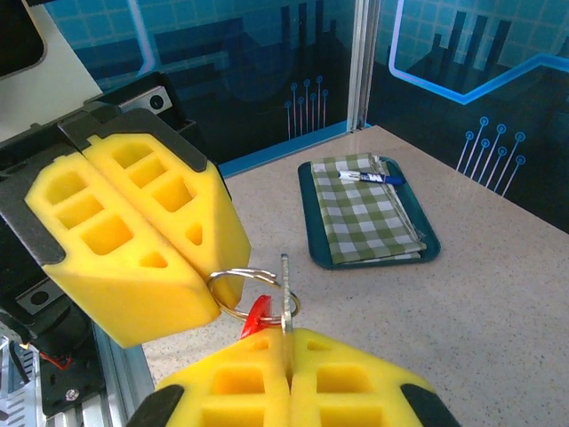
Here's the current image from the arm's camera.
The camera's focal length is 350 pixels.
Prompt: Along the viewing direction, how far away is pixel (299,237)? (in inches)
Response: ~24.9 in.

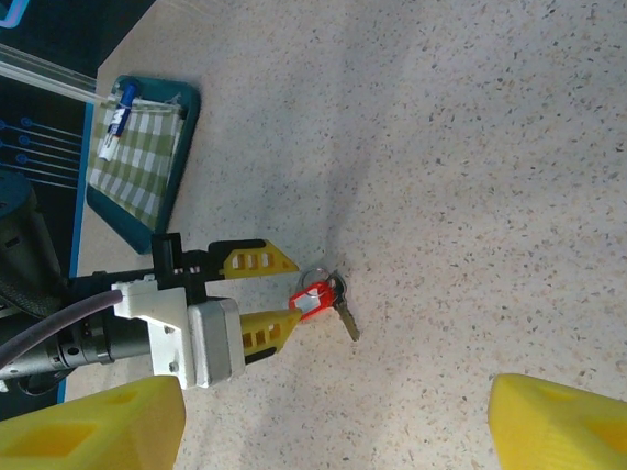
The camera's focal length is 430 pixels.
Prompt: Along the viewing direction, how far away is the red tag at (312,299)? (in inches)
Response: ~12.6 in.

